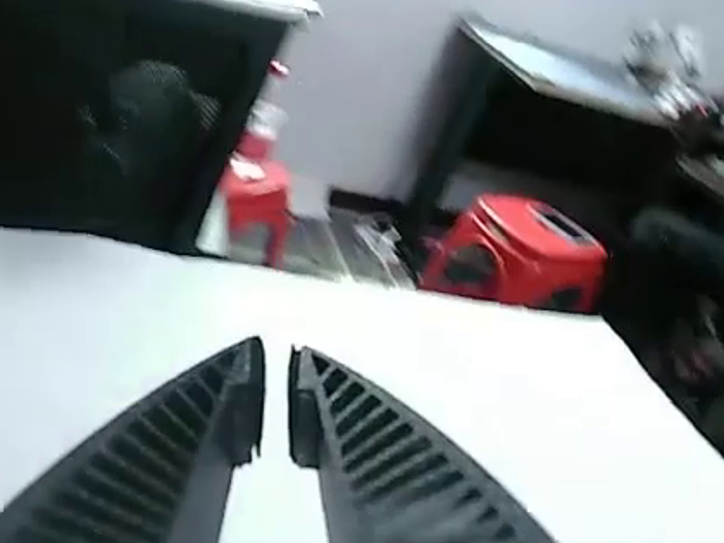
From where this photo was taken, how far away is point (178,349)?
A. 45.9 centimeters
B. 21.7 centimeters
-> A
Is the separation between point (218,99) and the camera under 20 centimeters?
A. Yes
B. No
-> B
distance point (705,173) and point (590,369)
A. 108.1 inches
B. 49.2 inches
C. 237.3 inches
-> B
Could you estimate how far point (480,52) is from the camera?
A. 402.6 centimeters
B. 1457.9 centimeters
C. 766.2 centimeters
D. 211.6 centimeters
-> D
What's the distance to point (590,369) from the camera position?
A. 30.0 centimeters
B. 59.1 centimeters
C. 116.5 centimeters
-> B
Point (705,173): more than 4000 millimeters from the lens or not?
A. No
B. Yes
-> A
